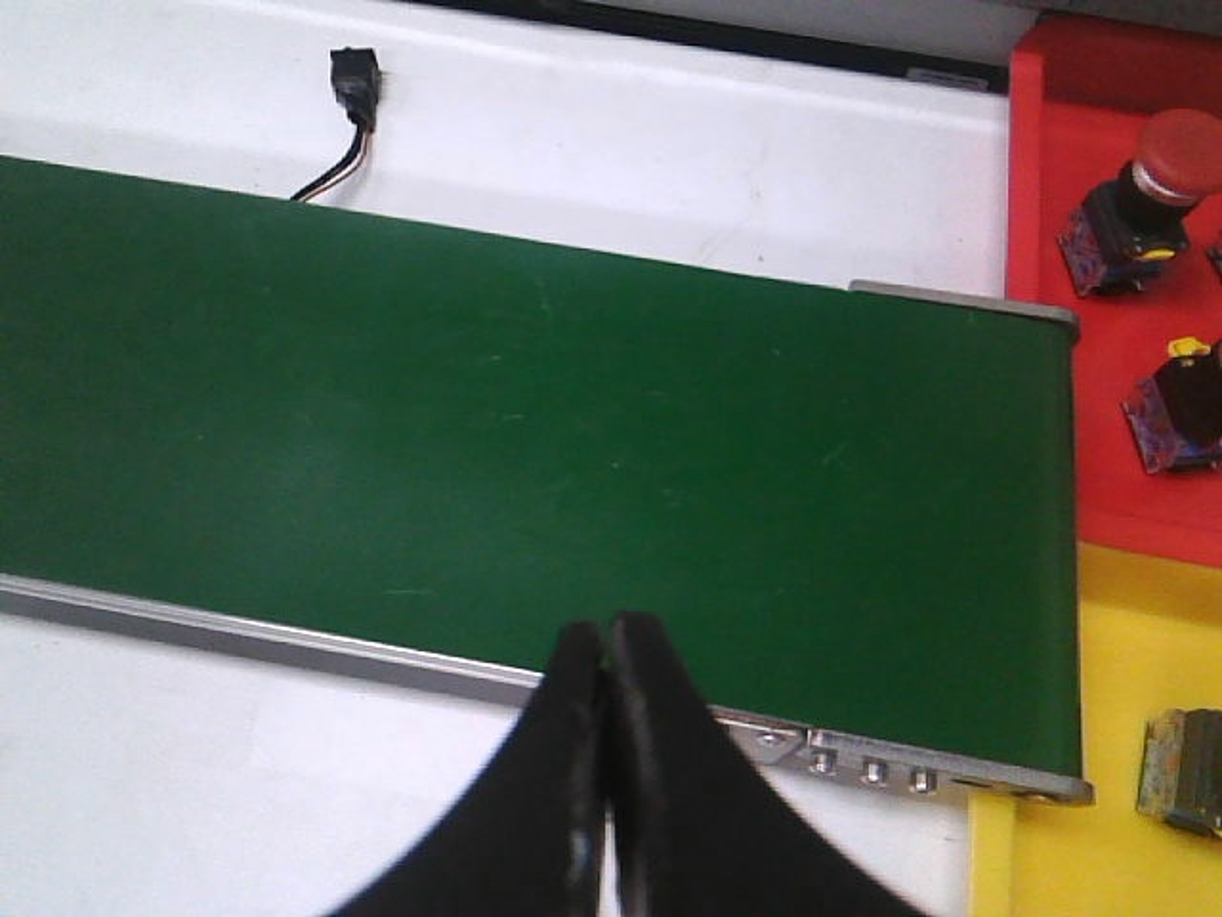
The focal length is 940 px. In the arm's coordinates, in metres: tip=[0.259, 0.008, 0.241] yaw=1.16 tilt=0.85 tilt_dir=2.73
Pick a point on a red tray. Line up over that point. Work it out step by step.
Red tray: at (1089, 77)
Spot straight below the gripper: (631, 831)
Error right in the image ≈ 0.219 m
Error up in the image ≈ 0.319 m
Image right, in the arm's axes = (cos(yaw), sin(yaw)) = (cos(1.16), sin(1.16)) = (0.399, 0.917)
Image up, in the arm's axes = (-sin(yaw), cos(yaw)) = (-0.917, 0.399)
Move = error right * image right + error up * image up = 0.219 * (0.399, 0.917) + 0.319 * (-0.917, 0.399) = (-0.205, 0.328) m
Goal = tip + move = (0.259, 0.008) + (-0.205, 0.328) = (0.054, 0.336) m
Length of the move = sqrt((-0.205)^2 + 0.328^2) = 0.387 m
Lined up to begin with (within 0.02 m)? 0.387 >= 0.02, so no
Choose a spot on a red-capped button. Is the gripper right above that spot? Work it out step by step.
Red-capped button: at (1180, 138)
Spot straight below the gripper: (631, 831)
Error right in the image ≈ 0.204 m
Error up in the image ≈ 0.225 m
Image right, in the arm's axes = (cos(yaw), sin(yaw)) = (cos(1.16), sin(1.16)) = (0.399, 0.917)
Image up, in the arm's axes = (-sin(yaw), cos(yaw)) = (-0.917, 0.399)
Move = error right * image right + error up * image up = 0.204 * (0.399, 0.917) + 0.225 * (-0.917, 0.399) = (-0.125, 0.277) m
Goal = tip + move = (0.259, 0.008) + (-0.125, 0.277) = (0.134, 0.285) m
Length of the move = sqrt((-0.125)^2 + 0.277^2) = 0.304 m
Lined up (within 0.02 m)? 0.304 >= 0.02, so no
